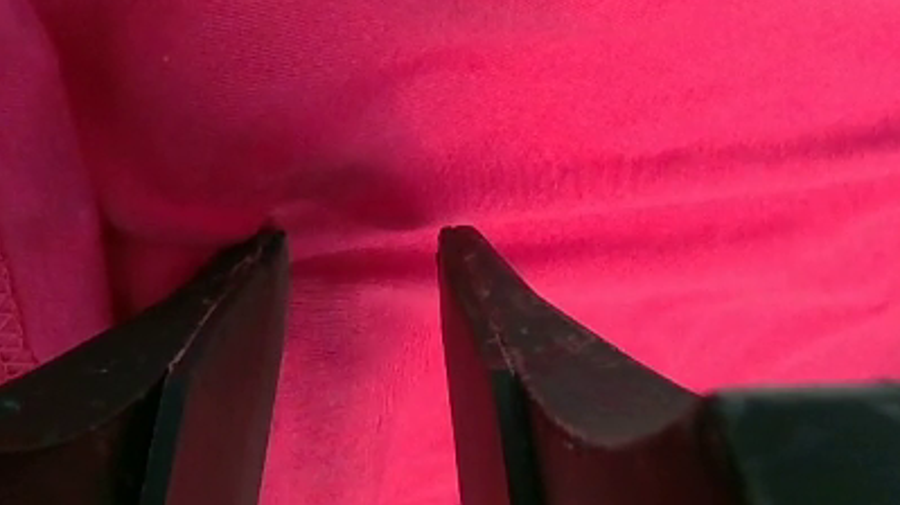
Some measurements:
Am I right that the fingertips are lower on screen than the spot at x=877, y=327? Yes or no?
no
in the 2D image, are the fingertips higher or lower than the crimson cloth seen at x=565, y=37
lower
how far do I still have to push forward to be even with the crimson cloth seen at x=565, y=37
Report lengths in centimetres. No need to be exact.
2 cm
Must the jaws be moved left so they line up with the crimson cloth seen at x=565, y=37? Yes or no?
no
